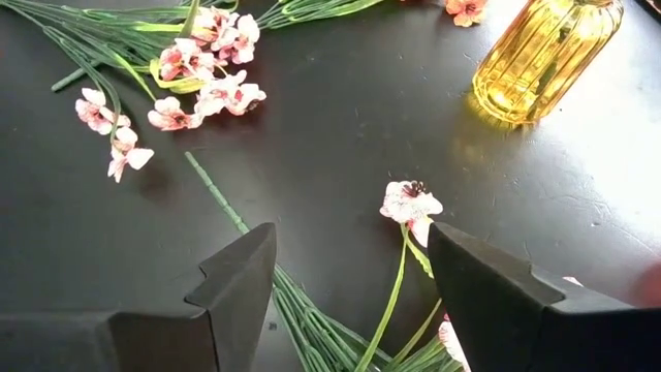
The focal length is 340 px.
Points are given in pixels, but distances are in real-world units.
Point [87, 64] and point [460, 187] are 32.8 centimeters apart.
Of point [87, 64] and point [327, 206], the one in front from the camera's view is point [327, 206].
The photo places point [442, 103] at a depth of 27.9 centimeters.
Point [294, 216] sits 24.1 centimeters from the camera.
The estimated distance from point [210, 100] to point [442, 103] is 18.6 centimeters.
